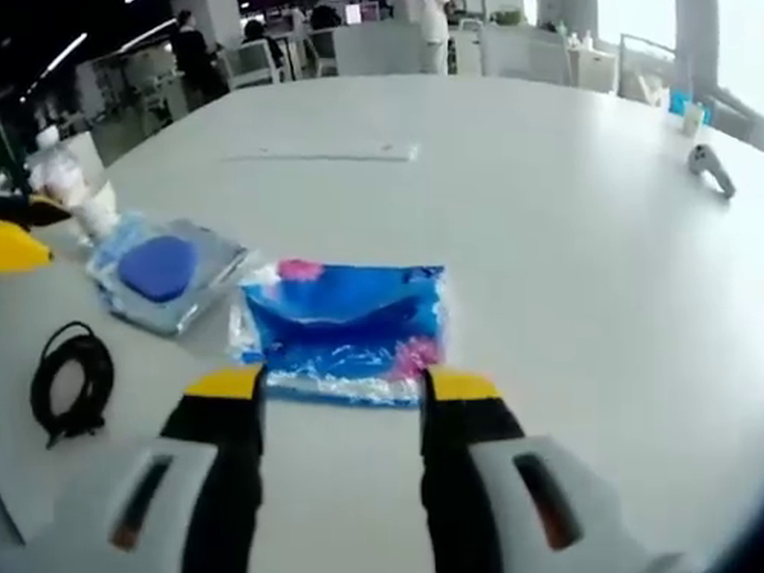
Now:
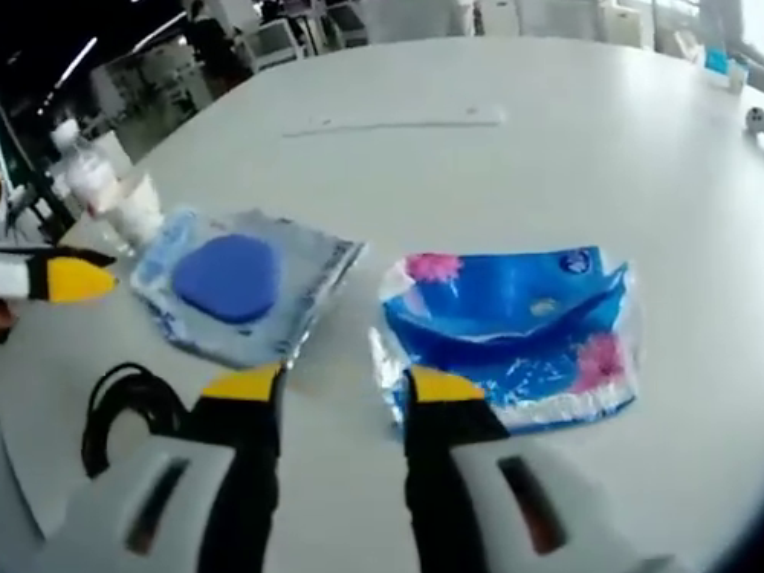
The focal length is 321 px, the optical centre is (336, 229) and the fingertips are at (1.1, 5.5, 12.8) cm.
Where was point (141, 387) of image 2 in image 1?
[85, 344]
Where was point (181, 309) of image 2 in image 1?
[120, 289]
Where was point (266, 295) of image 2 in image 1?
[181, 282]
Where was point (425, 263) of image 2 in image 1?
[292, 267]
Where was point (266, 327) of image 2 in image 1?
[176, 304]
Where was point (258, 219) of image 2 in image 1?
[188, 226]
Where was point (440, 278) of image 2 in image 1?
[300, 279]
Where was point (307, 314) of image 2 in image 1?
[202, 295]
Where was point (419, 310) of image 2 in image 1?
[272, 298]
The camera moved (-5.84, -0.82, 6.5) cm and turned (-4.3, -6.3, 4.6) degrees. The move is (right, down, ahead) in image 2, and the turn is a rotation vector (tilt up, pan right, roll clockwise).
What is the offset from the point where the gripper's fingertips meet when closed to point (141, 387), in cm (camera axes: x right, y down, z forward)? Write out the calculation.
In image 1: (85, 344)
Lens distortion: too large to triangulate
Estimated depth ≈ 17.5 cm
Right of the camera ≈ -13.8 cm
Down from the camera ≈ 11.1 cm
Offset = (right, down, depth) - fingertips = (-13.8, 11.1, 17.5) - (1.1, 5.5, 12.8) = (-14.9, 5.6, 4.7) cm
Between the fingers? no
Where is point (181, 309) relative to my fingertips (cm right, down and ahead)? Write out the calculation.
In image 1: (120, 289)
Lens distortion: too large to triangulate
Estimated depth ≈ 22.7 cm
Right of the camera ≈ -12.3 cm
Down from the camera ≈ 6.3 cm
Offset = (right, down, depth) - fingertips = (-12.3, 6.3, 22.7) - (1.1, 5.5, 12.8) = (-13.4, 0.8, 9.9) cm
Between the fingers? no
